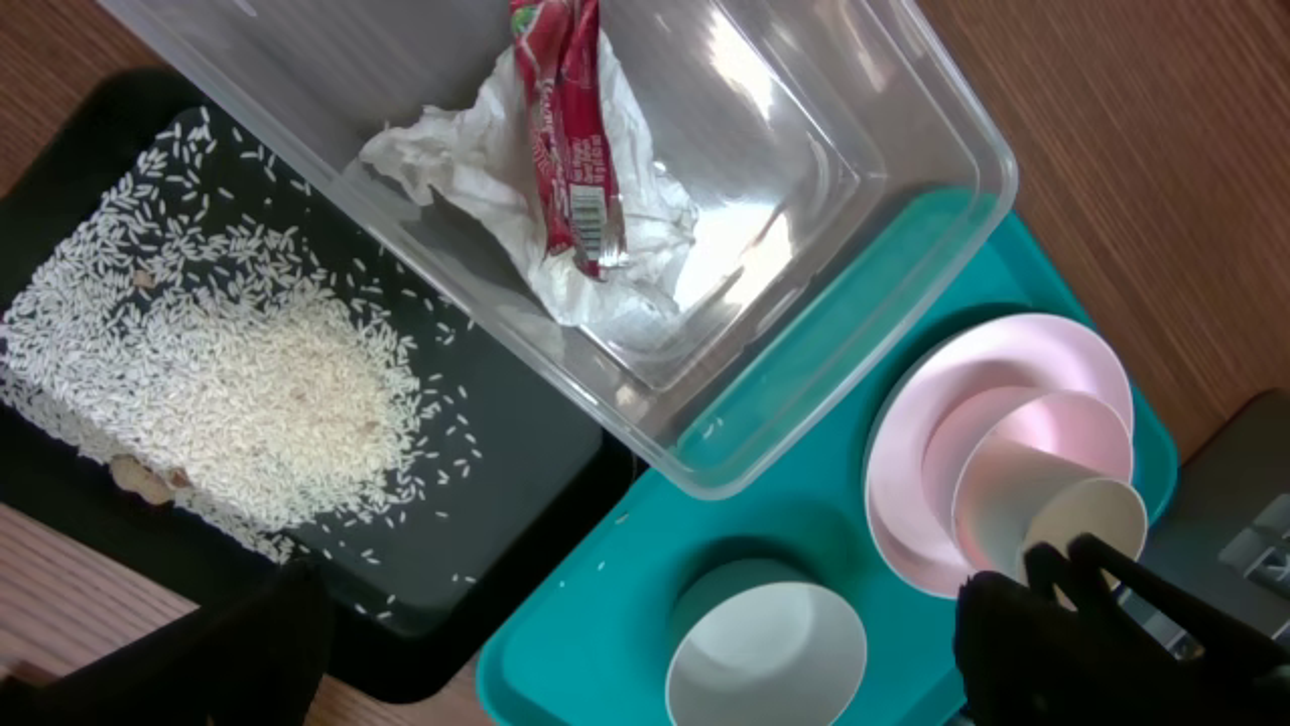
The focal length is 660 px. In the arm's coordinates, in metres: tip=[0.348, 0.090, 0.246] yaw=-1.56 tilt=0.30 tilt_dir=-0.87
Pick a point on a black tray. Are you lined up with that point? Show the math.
Black tray: pixel (396, 656)
Where the gripper would land: (536, 316)
Offset right in the image ≈ -0.081 m
Offset up in the image ≈ -0.191 m
Image right, in the arm's axes = (cos(yaw), sin(yaw)) = (cos(-1.56), sin(-1.56)) = (0.011, -1.000)
Image up, in the arm's axes = (-sin(yaw), cos(yaw)) = (1.000, 0.011)
Move = offset right · image right + offset up · image up = -0.081 · (0.011, -1.000) + (-0.191) · (1.000, 0.011) = (-0.192, 0.079) m
New position = tip + move = (0.348, 0.090) + (-0.192, 0.079) = (0.156, 0.169) m
Length of the move = √((-0.192)² + 0.079²) = 0.208 m
Lined up (within 0.02 m)? 0.208 ≥ 0.02, so no
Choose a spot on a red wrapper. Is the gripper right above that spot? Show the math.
Red wrapper: pixel (567, 79)
Where the gripper would land: (536, 316)
Offset right in the image ≈ 0.016 m
Offset up in the image ≈ 0.101 m
Image right, in the arm's axes = (cos(yaw), sin(yaw)) = (cos(-1.56), sin(-1.56)) = (0.011, -1.000)
Image up, in the arm's axes = (-sin(yaw), cos(yaw)) = (1.000, 0.011)
Move = offset right · image right + offset up · image up = 0.016 · (0.011, -1.000) + 0.101 · (1.000, 0.011) = (0.101, -0.015) m
New position = tip + move = (0.348, 0.090) + (0.101, -0.015) = (0.449, 0.075) m
Length of the move = √(0.101² + (-0.015)²) = 0.102 m
Lined up (within 0.02 m)? 0.102 ≥ 0.02, so no
